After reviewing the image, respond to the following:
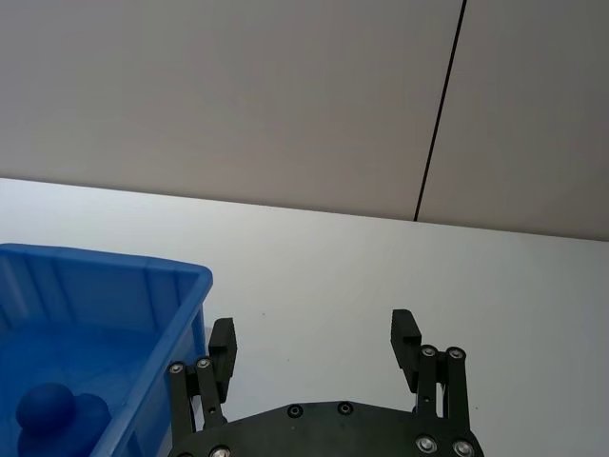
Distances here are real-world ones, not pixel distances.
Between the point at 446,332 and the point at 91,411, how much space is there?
284 mm

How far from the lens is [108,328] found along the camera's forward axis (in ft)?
1.025

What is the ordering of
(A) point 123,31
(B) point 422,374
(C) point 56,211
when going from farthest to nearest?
(C) point 56,211 → (A) point 123,31 → (B) point 422,374

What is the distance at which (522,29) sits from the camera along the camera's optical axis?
0.397 metres

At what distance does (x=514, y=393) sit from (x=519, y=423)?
0.087 ft

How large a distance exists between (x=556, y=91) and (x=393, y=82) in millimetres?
183

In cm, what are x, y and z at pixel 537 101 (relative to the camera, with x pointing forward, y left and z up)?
(43.0, -27.1, 14.8)

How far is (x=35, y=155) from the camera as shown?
0.542 meters

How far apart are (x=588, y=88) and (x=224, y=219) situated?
1.491ft

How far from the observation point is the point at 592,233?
502 millimetres

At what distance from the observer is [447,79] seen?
1.433 feet

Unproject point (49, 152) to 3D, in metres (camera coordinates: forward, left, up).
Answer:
(0.538, 0.368, 0.110)

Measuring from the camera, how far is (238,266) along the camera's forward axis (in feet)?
1.346

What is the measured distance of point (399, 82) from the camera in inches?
17.37

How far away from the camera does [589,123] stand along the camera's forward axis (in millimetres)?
433

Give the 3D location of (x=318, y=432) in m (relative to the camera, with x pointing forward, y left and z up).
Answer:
(0.109, -0.004, -0.060)

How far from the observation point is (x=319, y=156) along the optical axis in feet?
1.638

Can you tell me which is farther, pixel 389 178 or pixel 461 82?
pixel 389 178

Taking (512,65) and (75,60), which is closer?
(512,65)

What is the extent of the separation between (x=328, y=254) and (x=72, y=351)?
266mm

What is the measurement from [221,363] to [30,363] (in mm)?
221

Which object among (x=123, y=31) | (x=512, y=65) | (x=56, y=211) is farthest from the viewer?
(x=56, y=211)

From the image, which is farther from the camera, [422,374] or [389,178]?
[389,178]
